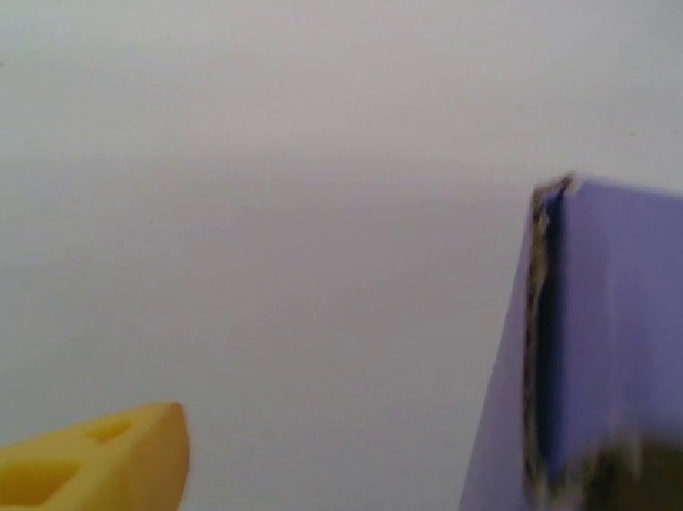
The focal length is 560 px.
What's the distance from my viewpoint to the surface at [387, 261]? Measure in mm. A rough figure will do. Return JSON.
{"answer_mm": 254}

Estimate the camera's range to the surface at [479, 179]. Measure in mm. A rough figure will do. Return JSON.
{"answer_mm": 304}

Looking at this photo, what's the depth of the surface at [117, 37]? Measure in mm. A rough figure will do. Return JSON.
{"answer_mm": 264}

What's the distance from my viewpoint to the surface at [216, 123]? Measure in mm. A rough figure will do. Return JSON.
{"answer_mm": 259}

From where this photo was taken, how far away is the surface at [460, 97]? Measure in mm. A rough figure will do. Return JSON.
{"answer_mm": 336}

The surface at [479, 179] is how far from the surface at [387, 261]? Measure in mm. A rough figure will do. Return JSON.
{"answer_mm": 87}

The surface at [365, 124] vs the surface at [595, 488], which is nearer the lens? Return JSON.
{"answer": "surface at [595, 488]"}

